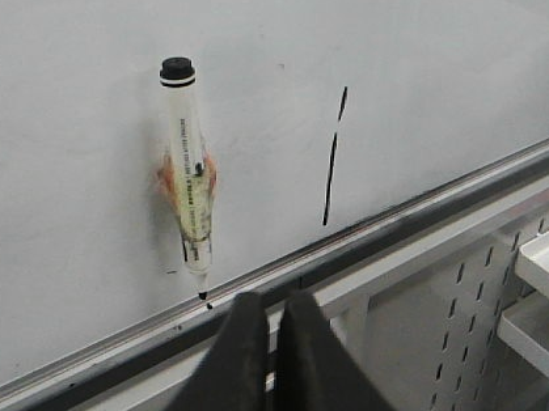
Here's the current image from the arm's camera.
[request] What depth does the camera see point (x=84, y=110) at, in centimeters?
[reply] Somewhere near 27.6 cm.
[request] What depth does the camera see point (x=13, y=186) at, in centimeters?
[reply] Somewhere near 27.4 cm.
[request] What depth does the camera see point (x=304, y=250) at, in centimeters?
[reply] Somewhere near 40.2 cm.
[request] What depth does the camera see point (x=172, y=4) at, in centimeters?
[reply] Somewhere near 27.5 cm.
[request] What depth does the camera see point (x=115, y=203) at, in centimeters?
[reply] Somewhere near 30.6 cm.
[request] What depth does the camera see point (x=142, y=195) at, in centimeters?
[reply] Somewhere near 31.3 cm.
